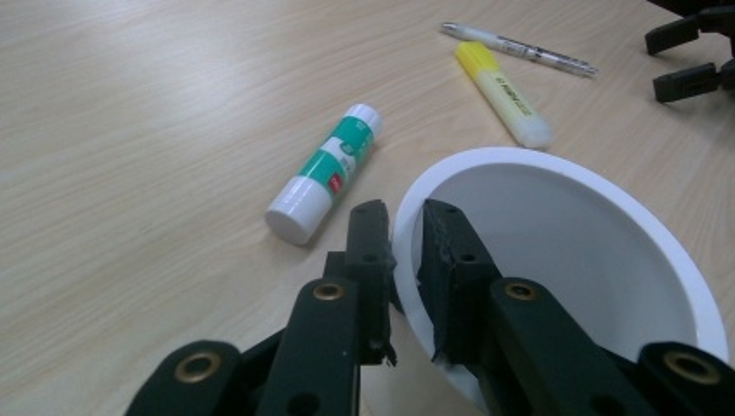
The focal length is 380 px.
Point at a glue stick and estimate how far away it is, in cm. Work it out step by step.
Location: (323, 172)
Opposite edges: (309, 159), (345, 189)
Span in pixels = √((345 - 309)² + (189 - 159)²) = 47 px
True span ≈ 2.6 cm
Distance from the camera = focal length · true span / span in pixels = 380 · 2.6 / 47 = 21.0 cm
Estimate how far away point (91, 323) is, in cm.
16.5
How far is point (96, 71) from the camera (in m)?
0.261
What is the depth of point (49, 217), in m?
0.191
